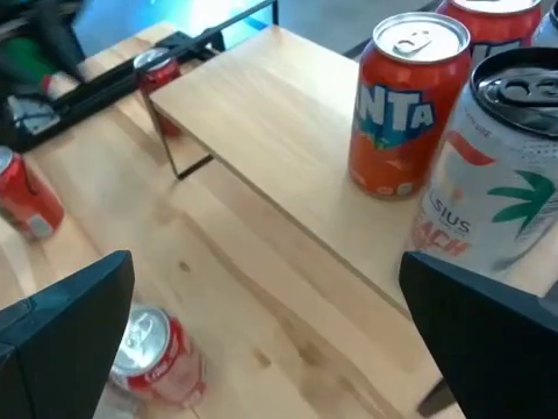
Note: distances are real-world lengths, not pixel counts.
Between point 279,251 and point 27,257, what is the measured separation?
0.333 metres

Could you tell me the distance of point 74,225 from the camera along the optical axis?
498 millimetres

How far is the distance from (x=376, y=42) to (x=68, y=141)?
0.555 m

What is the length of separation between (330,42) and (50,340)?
2420 millimetres

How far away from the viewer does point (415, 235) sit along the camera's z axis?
23.4 cm

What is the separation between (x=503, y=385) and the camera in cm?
7.8

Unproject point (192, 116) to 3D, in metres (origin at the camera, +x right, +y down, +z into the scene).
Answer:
(-0.092, -0.097, 0.393)

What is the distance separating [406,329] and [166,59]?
0.445m

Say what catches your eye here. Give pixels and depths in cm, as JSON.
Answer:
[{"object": "orange can", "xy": [407, 105], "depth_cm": 24.1}, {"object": "white can", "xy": [522, 175], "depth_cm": 14.8}]

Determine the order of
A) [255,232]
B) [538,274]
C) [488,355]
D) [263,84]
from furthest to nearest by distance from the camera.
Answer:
[255,232], [263,84], [538,274], [488,355]

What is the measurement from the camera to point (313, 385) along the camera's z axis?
14.56 inches

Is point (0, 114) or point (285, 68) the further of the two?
point (0, 114)

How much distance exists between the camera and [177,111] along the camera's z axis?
400mm

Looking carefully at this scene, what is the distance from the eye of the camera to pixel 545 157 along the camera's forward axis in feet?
0.461

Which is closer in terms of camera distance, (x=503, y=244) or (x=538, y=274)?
(x=503, y=244)

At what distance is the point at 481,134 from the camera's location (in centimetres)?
14.9

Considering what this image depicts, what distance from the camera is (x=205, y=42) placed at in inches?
28.27

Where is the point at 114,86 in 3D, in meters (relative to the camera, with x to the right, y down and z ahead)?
(-0.302, -0.225, 0.666)
